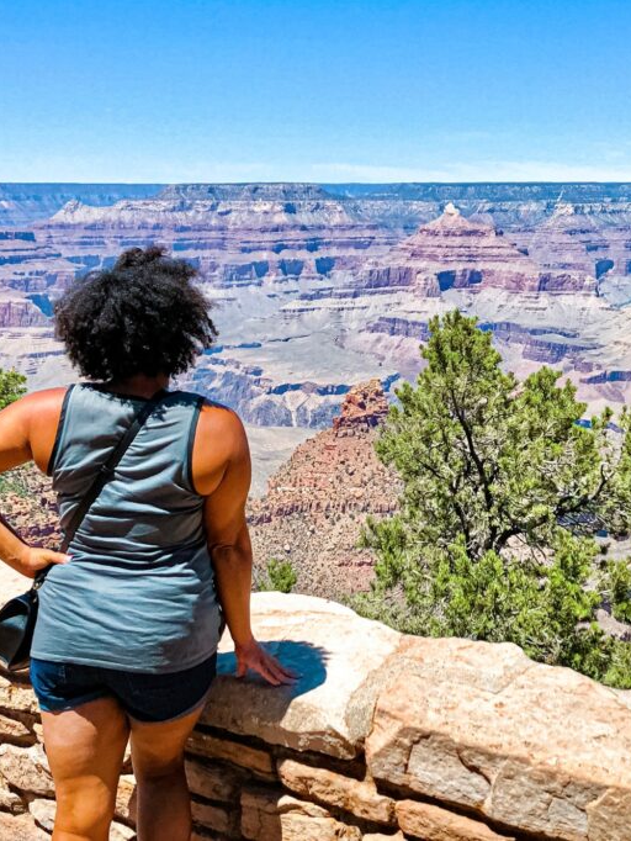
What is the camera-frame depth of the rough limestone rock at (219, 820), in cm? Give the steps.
Edges: (192, 817), (239, 828)
Physical size across the view ≈ 22.5 cm
Size in the image = √((239 - 192)² + (828 - 817)²) = 48 px
Focal length ≈ 820 px
Distance from the camera = focal length × physical size / size in the image = 820 × 22.5 / 48 = 384.4 cm
